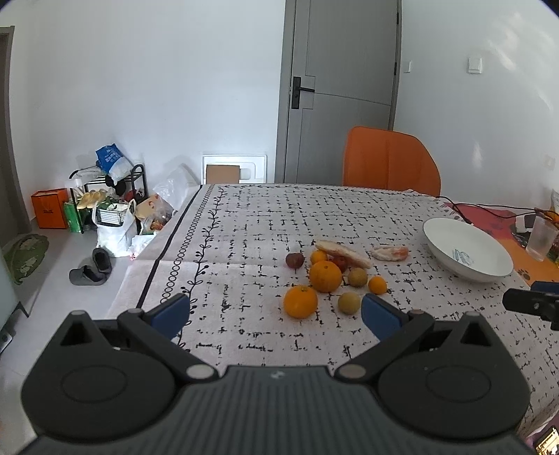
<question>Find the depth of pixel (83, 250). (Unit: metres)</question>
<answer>Depth: 1.556 metres.</answer>
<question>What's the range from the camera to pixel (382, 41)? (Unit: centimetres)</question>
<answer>About 141.1 centimetres.</answer>
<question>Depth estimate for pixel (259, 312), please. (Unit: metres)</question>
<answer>About 0.287 metres.</answer>
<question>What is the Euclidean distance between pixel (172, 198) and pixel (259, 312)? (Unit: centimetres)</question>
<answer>Approximately 157.9 centimetres.</answer>
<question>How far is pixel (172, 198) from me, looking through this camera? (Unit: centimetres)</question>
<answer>166.5 centimetres.</answer>
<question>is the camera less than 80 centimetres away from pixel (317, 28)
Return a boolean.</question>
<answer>false</answer>
